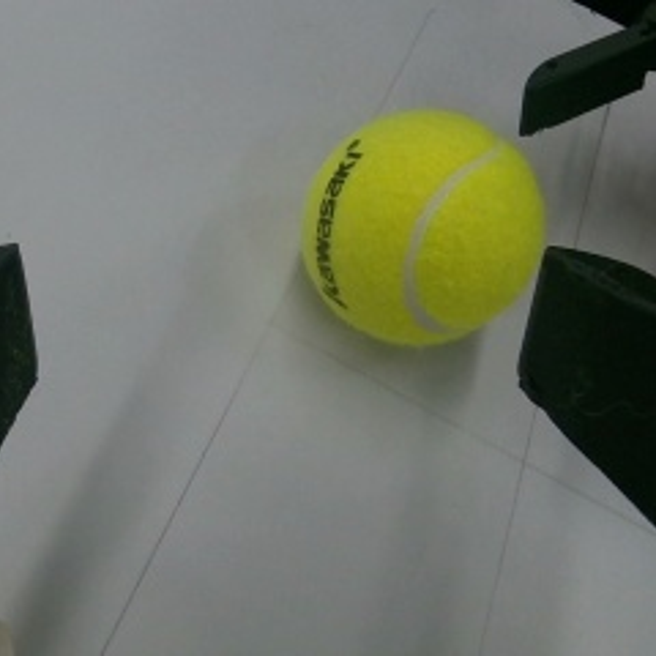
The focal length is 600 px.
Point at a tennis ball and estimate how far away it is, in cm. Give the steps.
Position in the image: (422, 209)
Edge pixels: (304, 226), (542, 226)
Size in pixels = 542 − 304 = 238 px
Real size ≈ 6.2 cm
Distance = focal length × real size ÷ size in pixels = 600 × 6.2 ÷ 238 = 15.6 cm
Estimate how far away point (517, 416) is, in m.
0.196
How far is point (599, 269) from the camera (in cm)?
8.2
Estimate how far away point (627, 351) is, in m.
0.074
